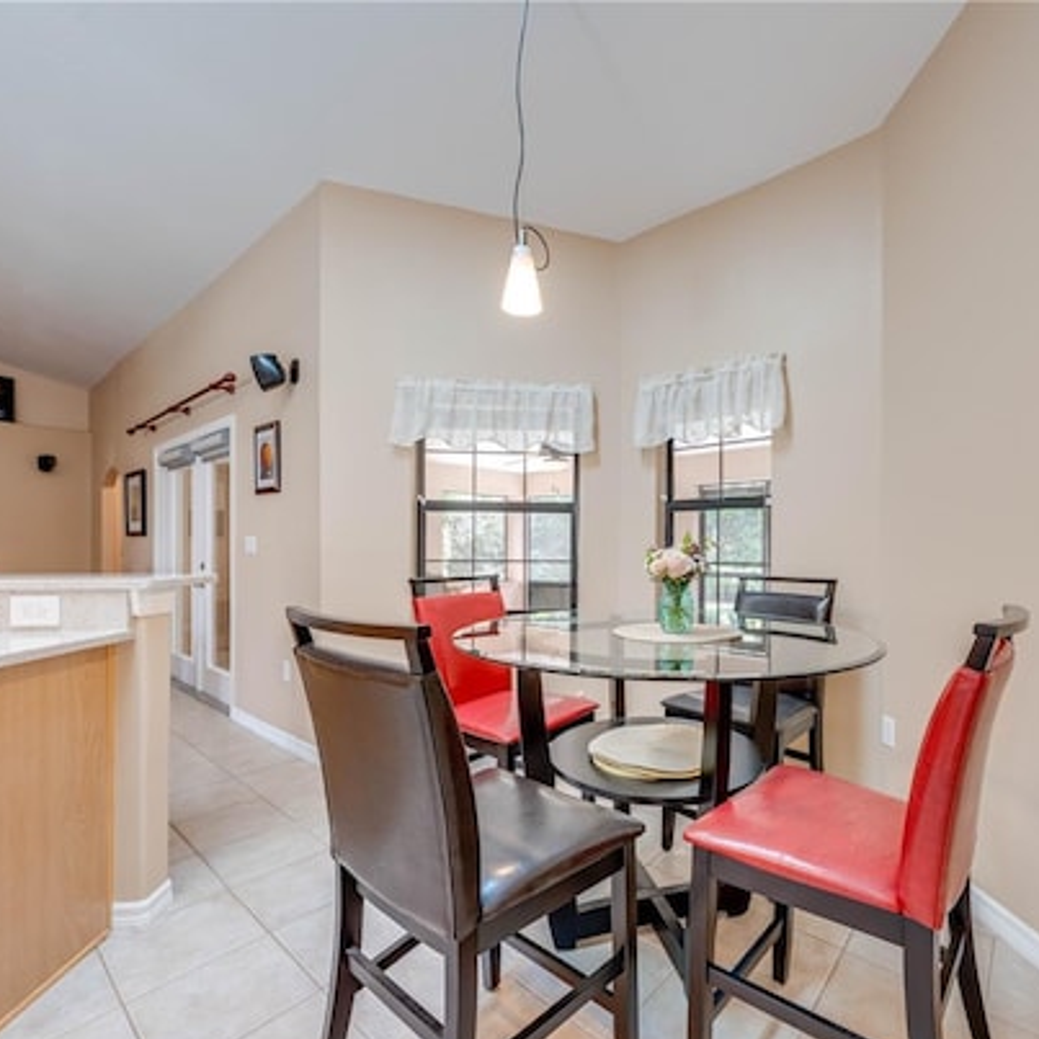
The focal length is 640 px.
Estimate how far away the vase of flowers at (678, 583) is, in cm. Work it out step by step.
Edges: (672, 546), (687, 633)
Real size ≈ 27.3 cm
Apparent size = sqrt((687 - 672)^2 + (633 - 546)^2) = 88 px
Distance from the camera = focal length * real size / apparent size = 640 * 27.3 / 88 = 198.5 cm
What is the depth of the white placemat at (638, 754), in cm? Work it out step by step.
Edges: (588, 753), (703, 746)
Real size ≈ 33.7 cm
Apparent size = sqrt((703 - 588)^2 + (753 - 746)^2) = 115 px
Distance from the camera = focal length * real size / apparent size = 640 * 33.7 / 115 = 187.5 cm
